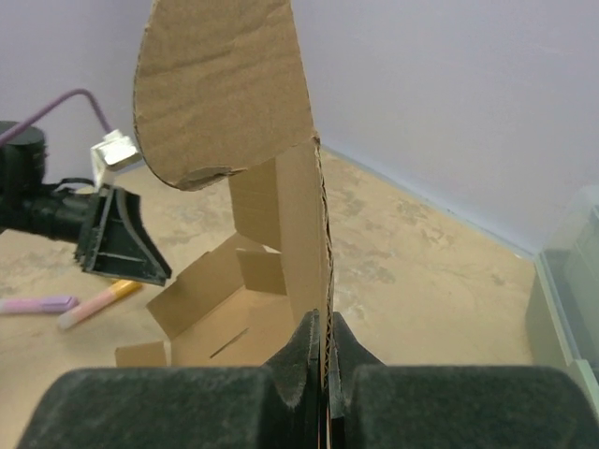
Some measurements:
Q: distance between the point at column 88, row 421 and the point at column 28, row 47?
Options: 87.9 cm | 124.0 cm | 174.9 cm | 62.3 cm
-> 87.9 cm
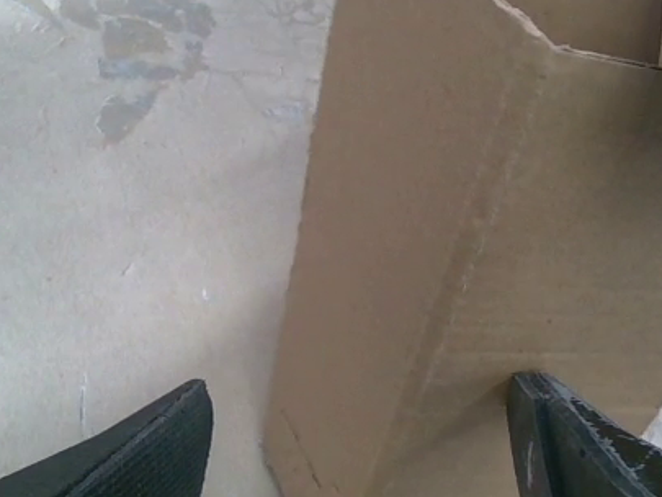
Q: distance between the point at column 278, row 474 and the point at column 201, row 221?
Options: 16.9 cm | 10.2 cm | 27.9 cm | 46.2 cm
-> 10.2 cm
